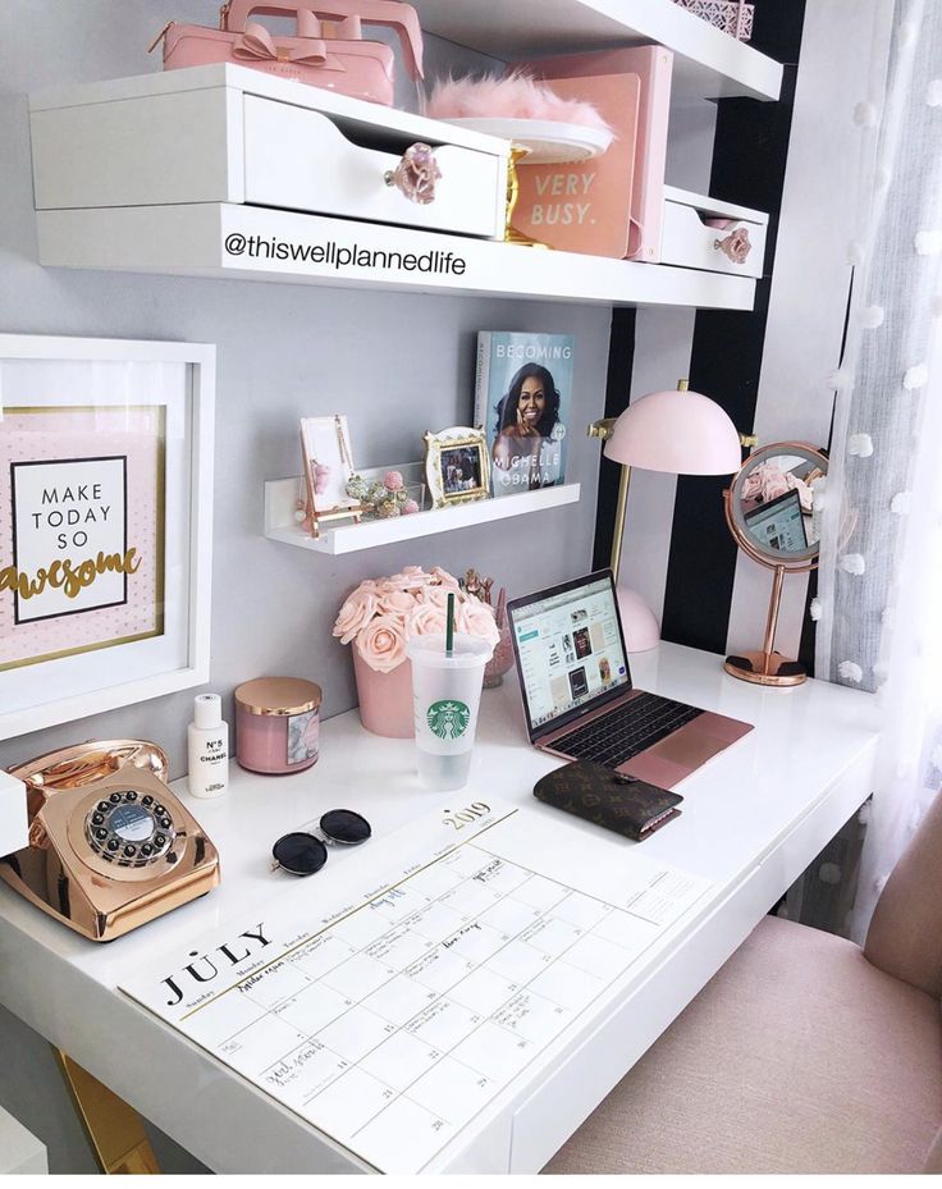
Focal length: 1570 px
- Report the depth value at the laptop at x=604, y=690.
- 204.9 centimeters.
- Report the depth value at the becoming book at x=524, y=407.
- 209.1 centimeters.
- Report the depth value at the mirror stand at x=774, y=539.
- 218.2 centimeters.
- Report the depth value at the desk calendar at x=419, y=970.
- 149.6 centimeters.
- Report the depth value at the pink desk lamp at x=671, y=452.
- 203.4 centimeters.
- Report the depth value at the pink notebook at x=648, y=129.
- 177.0 centimeters.
